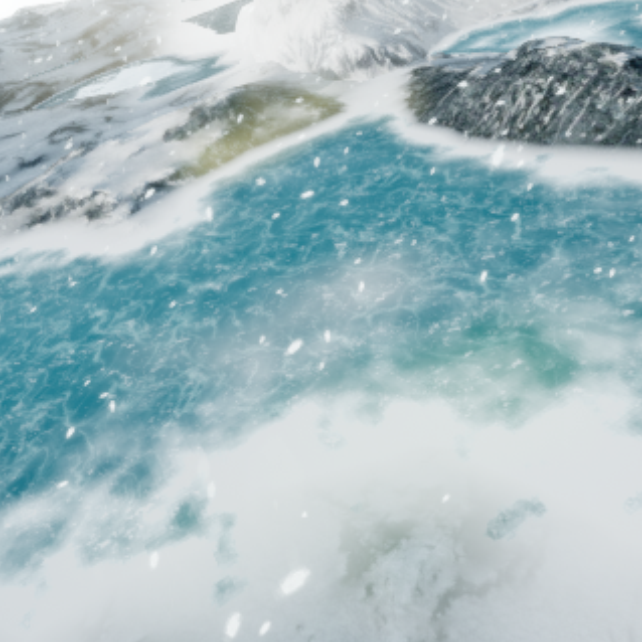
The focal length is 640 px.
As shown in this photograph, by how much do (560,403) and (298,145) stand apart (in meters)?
8.12

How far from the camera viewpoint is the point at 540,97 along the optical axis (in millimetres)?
9426

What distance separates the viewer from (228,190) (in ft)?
37.6

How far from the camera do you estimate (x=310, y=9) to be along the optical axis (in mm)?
16656

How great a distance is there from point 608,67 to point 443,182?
2.94m

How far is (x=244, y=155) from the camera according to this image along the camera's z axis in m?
12.3

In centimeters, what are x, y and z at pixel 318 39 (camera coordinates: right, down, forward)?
(-5, -737, 1579)

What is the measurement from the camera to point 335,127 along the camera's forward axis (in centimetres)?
1248

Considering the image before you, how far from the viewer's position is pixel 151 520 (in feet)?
19.0

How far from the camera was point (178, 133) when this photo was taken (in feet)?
43.9

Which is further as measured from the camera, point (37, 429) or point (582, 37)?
point (582, 37)

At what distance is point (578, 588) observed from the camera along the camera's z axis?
171 inches

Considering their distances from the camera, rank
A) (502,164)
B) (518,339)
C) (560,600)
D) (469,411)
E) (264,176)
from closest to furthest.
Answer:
1. (560,600)
2. (469,411)
3. (518,339)
4. (502,164)
5. (264,176)

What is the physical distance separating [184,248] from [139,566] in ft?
18.3

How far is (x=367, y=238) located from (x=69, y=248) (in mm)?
5479

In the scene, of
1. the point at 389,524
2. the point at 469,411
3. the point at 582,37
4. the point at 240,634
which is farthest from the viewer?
the point at 582,37

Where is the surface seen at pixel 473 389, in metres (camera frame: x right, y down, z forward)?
(1.36, 0.56, 6.08)

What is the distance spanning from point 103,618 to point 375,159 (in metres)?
8.13

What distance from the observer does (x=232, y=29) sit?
93.6ft

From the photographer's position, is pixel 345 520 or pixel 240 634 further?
pixel 345 520

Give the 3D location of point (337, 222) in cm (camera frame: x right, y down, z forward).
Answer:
(23, -152, 949)

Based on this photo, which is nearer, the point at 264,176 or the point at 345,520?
the point at 345,520

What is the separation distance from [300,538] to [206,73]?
19.1 meters
